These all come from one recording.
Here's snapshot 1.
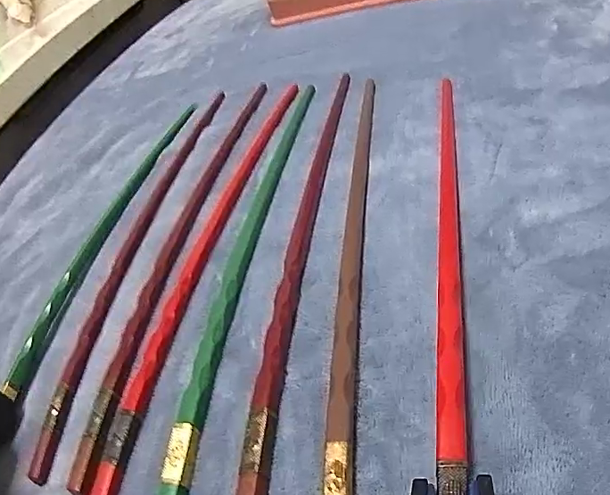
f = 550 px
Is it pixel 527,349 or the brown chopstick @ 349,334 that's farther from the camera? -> brown chopstick @ 349,334
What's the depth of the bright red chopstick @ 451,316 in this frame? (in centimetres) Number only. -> 15.6
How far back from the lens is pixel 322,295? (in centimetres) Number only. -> 18.7
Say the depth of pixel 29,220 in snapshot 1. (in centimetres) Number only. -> 34.0
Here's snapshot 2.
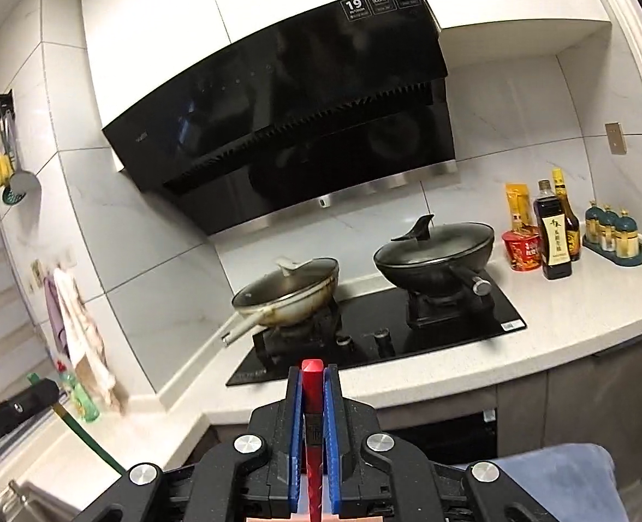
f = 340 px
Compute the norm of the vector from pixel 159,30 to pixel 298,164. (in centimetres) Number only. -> 58.3
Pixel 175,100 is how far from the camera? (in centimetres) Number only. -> 73.1
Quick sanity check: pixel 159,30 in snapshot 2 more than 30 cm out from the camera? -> Yep.
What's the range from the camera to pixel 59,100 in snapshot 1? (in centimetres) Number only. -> 63.1
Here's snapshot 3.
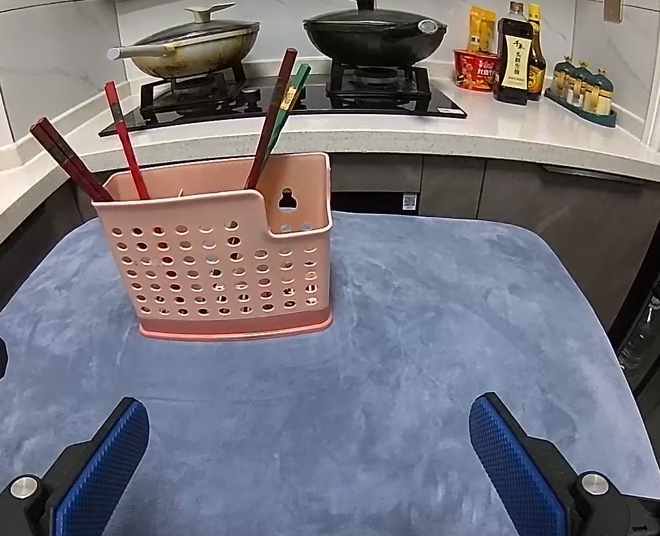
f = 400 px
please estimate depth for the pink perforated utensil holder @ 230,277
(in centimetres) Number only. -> 31.3
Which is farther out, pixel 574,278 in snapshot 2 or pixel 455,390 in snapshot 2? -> pixel 574,278 in snapshot 2
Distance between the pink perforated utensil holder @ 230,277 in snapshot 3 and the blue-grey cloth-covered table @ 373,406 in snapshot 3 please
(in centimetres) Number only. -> 15.2
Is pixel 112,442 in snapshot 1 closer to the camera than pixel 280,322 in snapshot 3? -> Yep.
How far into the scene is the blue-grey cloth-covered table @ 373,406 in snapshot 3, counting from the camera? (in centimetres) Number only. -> 29.6
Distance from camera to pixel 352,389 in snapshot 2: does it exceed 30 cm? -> Yep.
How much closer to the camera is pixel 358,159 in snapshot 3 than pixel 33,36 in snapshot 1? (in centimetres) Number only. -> 24.8
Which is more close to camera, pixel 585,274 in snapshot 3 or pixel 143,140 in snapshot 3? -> pixel 143,140 in snapshot 3
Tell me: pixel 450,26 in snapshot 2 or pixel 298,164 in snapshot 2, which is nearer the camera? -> pixel 450,26 in snapshot 2
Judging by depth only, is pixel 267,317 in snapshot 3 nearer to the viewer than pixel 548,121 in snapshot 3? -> Yep.
